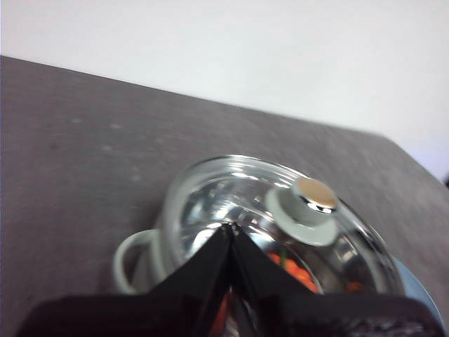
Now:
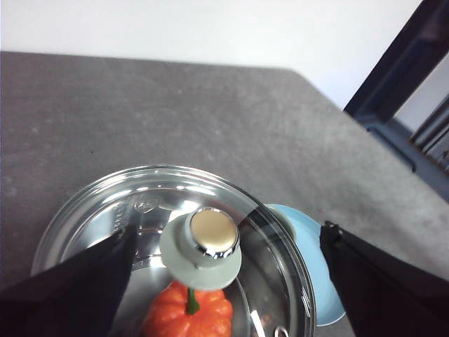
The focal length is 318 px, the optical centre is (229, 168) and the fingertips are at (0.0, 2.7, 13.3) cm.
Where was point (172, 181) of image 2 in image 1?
[271, 177]
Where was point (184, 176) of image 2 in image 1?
[280, 175]
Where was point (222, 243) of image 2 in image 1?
[323, 202]
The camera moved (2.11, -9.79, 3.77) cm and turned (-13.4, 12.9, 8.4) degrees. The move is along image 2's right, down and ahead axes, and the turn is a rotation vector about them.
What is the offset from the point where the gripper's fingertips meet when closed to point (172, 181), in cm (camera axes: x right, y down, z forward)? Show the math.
In image 1: (271, 177)
Lens distortion: small
Corrected for the turn = (271, 177) rotated by (13.4, -12.9, -8.4) degrees = (194, 101)
Parallax in y = 101 - 181 = -80 px
Pixels from centre = 101 - 168 = -67 px
Depth = (focal length · move down - pixels from centre · move ahead) / parallax = (318 · (-9.79) - (-67) · 3.77) / (-80) = (-3113.22 - (-252.59)) / (-80) = -2860.63 / (-80) = 35.8 cm
Right of the camera = (x - centre x) · depth / focal length = (172 - 229) · 35.8 / 318 = -6.4 cm
Down from the camera = (y - centre y) · depth / focal length = (181 - 168) · 35.8 / 318 = 1.5 cm
From the fingertips = (right, down, depth) - fingertips = (-6.4, 1.5, 35.8) - (0.0, 2.7, 13.3) = (-6.4, -1.2, 22.5) cm
If I closed now, would that point be between the fingertips? no
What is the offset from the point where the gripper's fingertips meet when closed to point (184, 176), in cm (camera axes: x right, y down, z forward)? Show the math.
In image 1: (280, 175)
Lens distortion: small
Corrected for the turn = (280, 175) rotated by (13.4, -12.9, -8.4) degrees = (203, 97)
Parallax in y = 97 - 176 = -79 px
Pixels from centre = 97 - 168 = -71 px
Depth = (focal length · move down - pixels from centre · move ahead) / parallax = (318 · (-9.79) - (-71) · 3.77) / (-79) = (-3113.22 - (-267.67)) / (-79) = -2845.55 / (-79) = 36.0 cm
Right of the camera = (x - centre x) · depth / focal length = (184 - 229) · 36.0 / 318 = -5.1 cm
Down from the camera = (y - centre y) · depth / focal length = (176 - 168) · 36.0 / 318 = 0.9 cm
From the fingertips = (right, down, depth) - fingertips = (-5.1, 0.9, 36.0) - (0.0, 2.7, 13.3) = (-5.1, -1.8, 22.7) cm
If I closed now, would that point be between the fingertips? no
